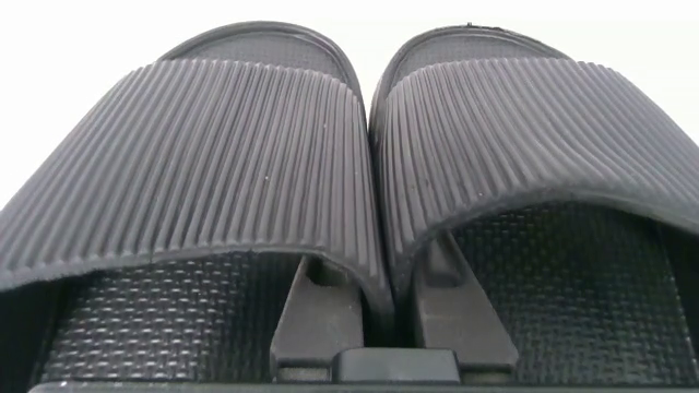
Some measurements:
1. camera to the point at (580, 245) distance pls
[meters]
I'd estimate 0.100 m.
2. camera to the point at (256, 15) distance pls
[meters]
I'd estimate 0.233 m.
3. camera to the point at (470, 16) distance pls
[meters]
I'd estimate 0.240 m.
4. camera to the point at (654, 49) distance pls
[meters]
I'd estimate 0.261 m.
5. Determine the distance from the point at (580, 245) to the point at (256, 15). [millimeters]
The distance is about 226 mm.
